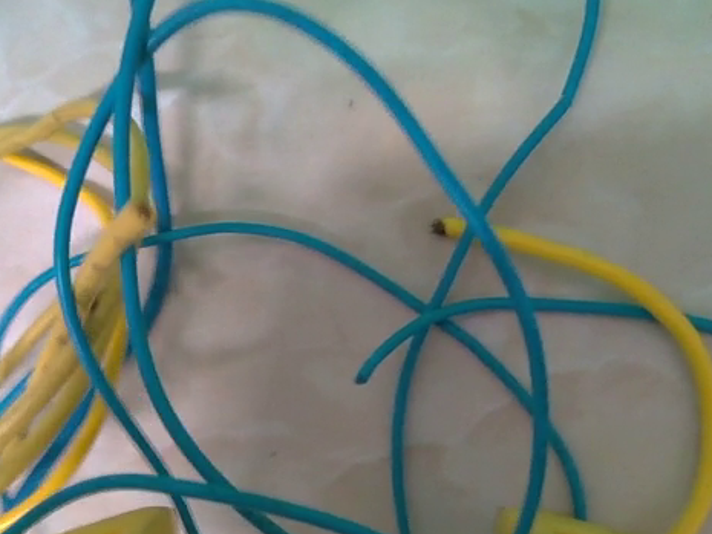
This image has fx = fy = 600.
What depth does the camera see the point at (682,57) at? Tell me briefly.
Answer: Approximately 9.1 cm.
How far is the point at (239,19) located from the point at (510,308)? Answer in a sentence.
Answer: They're about 7.0 cm apart.
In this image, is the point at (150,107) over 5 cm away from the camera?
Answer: Yes.
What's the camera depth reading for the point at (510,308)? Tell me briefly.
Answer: Maybe 9.4 cm.
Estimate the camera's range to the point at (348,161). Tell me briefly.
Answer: Close to 10.3 cm.
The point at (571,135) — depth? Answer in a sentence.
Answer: The point at (571,135) sits about 9.4 cm away.
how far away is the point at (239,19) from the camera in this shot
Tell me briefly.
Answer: About 11.1 cm.
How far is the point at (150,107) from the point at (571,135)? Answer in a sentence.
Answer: It's about 7.3 cm.
